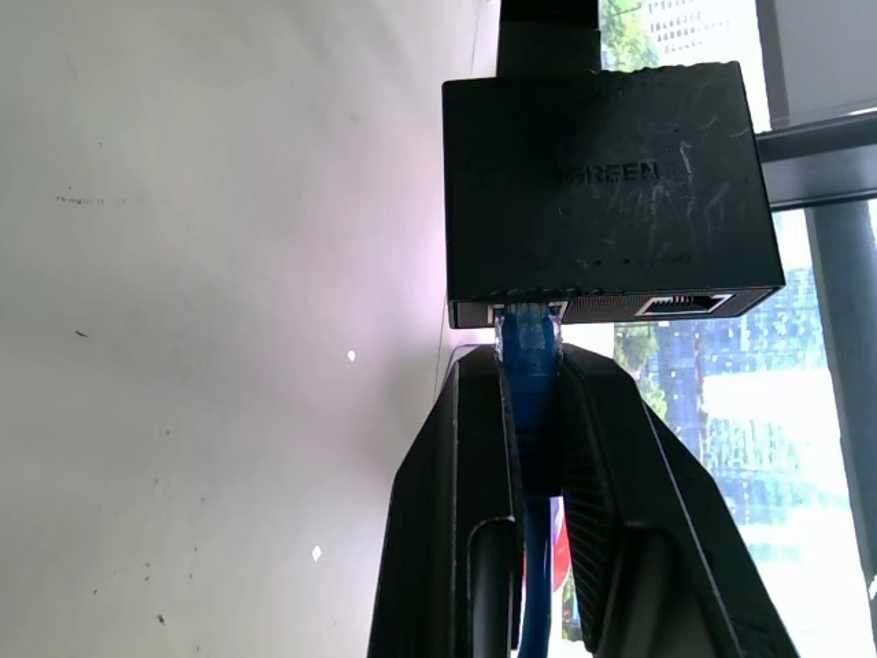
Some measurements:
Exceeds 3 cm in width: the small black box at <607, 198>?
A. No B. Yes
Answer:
B
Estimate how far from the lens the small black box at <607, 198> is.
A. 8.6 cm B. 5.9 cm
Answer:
A
